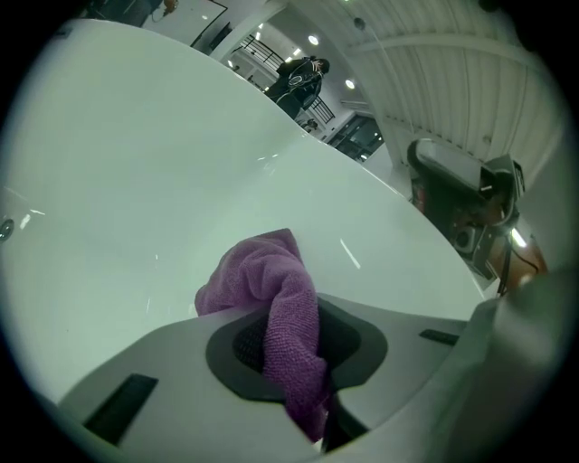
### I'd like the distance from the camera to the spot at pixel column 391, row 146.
Roughly 10.3 feet

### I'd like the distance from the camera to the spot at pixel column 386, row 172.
Roughly 13.2 feet

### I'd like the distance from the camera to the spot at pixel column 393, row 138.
Roughly 9.3 feet

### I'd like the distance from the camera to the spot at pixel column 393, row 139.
Roughly 9.4 feet

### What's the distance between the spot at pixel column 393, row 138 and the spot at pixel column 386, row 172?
Roughly 4.6 feet

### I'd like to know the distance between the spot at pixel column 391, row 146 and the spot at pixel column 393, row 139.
Roughly 1.0 feet

